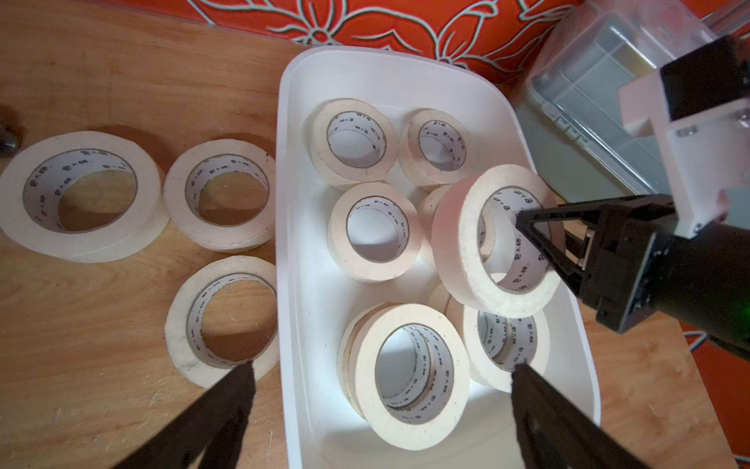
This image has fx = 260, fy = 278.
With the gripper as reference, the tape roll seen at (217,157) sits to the left.
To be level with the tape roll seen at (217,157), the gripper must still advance 22.9 centimetres.
